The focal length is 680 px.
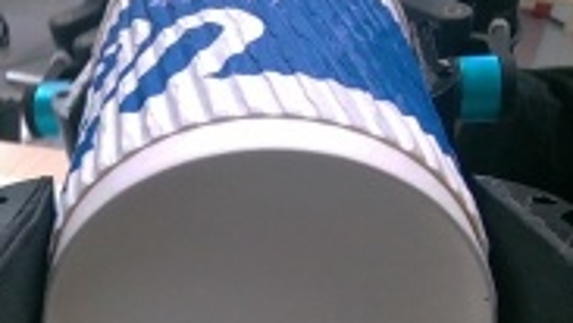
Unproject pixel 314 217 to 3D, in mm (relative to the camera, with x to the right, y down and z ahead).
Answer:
(3, 6, 77)

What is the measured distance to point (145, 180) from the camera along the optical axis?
7.3 cm

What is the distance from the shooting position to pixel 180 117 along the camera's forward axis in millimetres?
79

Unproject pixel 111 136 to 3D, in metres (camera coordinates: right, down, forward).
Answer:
(-0.022, -0.003, 0.084)

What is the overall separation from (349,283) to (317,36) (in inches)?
1.42

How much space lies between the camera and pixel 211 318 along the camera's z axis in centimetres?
8.0

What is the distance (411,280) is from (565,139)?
292 mm

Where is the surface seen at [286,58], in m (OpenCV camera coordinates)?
(0.000, -0.013, 0.090)

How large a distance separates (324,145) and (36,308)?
0.134ft

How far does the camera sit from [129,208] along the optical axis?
75 mm

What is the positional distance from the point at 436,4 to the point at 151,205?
13.6 cm

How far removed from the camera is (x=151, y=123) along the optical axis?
80 millimetres

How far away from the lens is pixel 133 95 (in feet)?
0.290

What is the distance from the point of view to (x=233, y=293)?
7.9cm

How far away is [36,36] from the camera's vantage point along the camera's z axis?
3391 mm

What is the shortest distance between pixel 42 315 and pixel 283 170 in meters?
0.035

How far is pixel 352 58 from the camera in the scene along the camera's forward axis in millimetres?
95
